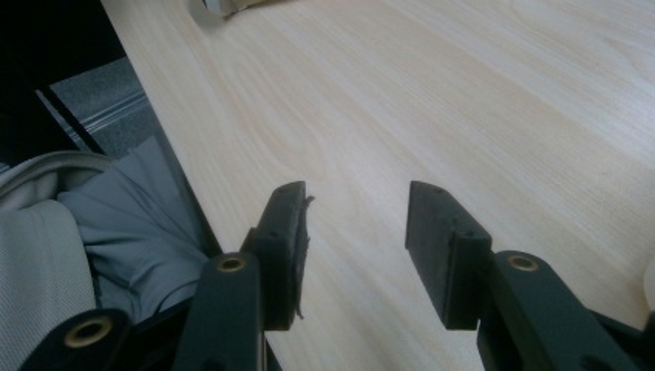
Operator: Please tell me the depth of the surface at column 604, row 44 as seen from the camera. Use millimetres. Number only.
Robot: 207
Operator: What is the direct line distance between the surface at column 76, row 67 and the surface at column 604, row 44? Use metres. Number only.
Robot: 1.432
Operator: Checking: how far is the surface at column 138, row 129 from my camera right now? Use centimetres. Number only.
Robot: 113.9
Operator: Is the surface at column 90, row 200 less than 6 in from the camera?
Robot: No
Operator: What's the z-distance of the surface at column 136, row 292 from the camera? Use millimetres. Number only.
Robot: 204
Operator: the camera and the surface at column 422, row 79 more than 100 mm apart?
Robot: Yes
